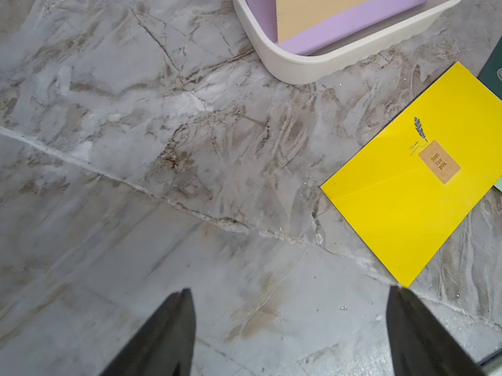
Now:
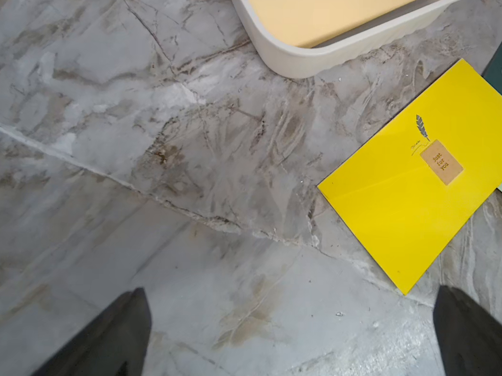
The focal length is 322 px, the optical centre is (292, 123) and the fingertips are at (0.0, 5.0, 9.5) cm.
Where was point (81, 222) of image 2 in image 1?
[99, 224]
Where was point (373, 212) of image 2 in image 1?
[374, 210]
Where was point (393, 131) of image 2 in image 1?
[392, 133]
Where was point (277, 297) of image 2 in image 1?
[283, 293]
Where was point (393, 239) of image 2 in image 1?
[394, 237]
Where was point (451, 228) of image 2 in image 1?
[450, 224]
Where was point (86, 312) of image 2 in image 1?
[105, 309]
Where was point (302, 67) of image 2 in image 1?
[304, 73]
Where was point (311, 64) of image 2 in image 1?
[313, 71]
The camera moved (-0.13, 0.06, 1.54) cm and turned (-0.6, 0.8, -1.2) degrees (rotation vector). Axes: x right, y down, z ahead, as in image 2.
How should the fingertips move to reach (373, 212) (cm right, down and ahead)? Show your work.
Same point in image 1: (374, 210)
Lens distortion: small
With the camera's turn undone = (374, 210) rotated by (0.6, -0.8, 1.2) degrees = (367, 208)
Disparity in x = 367 - 373 = -6 px, too small to triangulate
Depth by eye ≈ 28.8 cm
Right of the camera ≈ 7.3 cm
Down from the camera ≈ 7.4 cm
From the fingertips = (right, down, depth) - fingertips = (7.3, 7.4, 28.8) - (0.0, 5.0, 9.5) = (7.3, 2.4, 19.3) cm
If I closed now, would that point be between the fingertips? no
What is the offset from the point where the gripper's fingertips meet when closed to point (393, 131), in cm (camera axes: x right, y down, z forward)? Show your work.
Same point in image 1: (392, 133)
Lens distortion: small
With the camera's turn undone = (392, 133) rotated by (0.6, -0.8, 1.2) degrees = (387, 132)
Disparity in x = 387 - 393 = -6 px, too small to triangulate
Depth by eye ≈ 32.0 cm
Right of the camera = (x - centre x) · depth / focal length = (393 - 292) · 32.0 / 322 = 10.0 cm
Down from the camera = (y - centre y) · depth / focal length = (131 - 123) · 32.0 / 322 = 0.8 cm
From the fingertips = (right, down, depth) - fingertips = (10.0, 0.8, 32.0) - (0.0, 5.0, 9.5) = (10.0, -4.2, 22.5) cm
If I closed now, would that point be between the fingertips? no
